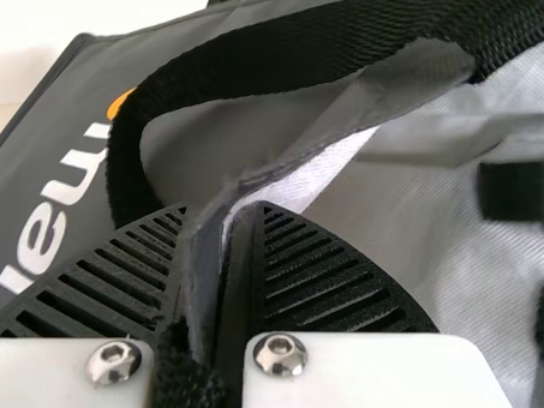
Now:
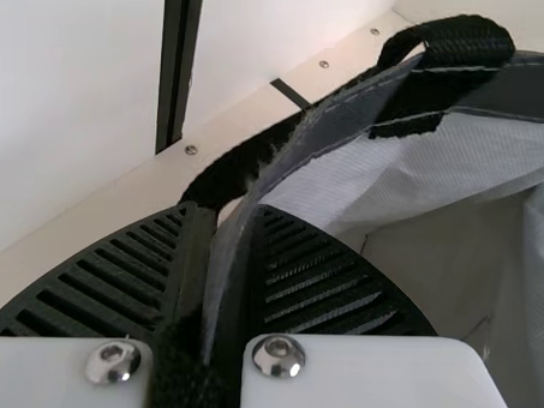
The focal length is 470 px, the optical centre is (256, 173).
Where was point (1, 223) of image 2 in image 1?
[44, 70]
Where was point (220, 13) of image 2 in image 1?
out of view
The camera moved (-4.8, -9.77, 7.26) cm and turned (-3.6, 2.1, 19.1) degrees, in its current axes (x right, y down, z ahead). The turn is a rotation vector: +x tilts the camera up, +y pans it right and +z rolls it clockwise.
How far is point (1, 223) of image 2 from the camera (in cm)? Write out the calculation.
Match in image 1: (44, 70)
Lens distortion: small
With the camera's turn undone = (44, 70) rotated by (3.6, -2.1, -19.1) degrees = (-7, 118)
Disparity in y = 118 - 223 = -105 px
Pixels from centre = 118 - 173 = -55 px
Depth = (focal length × move down - pixels from centre × move ahead) / disparity = (470 × (-9.77) - (-55) × 7.26) / (-105) = (-4591.9 - (-399.3)) / (-105) = -4192.6 / (-105) = 39.9 cm
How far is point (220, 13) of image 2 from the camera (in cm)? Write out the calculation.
Match in image 1: out of view, so can't triangulate
Depth ≈ 43.2 cm
